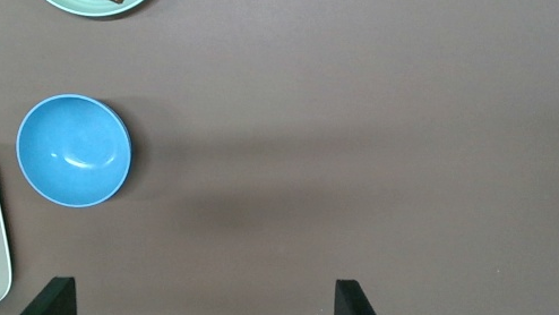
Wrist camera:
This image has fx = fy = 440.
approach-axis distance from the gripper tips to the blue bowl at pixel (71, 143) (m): 0.383
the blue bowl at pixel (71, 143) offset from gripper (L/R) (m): 0.195 left
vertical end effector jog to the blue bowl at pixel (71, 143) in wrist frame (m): 0.003 up
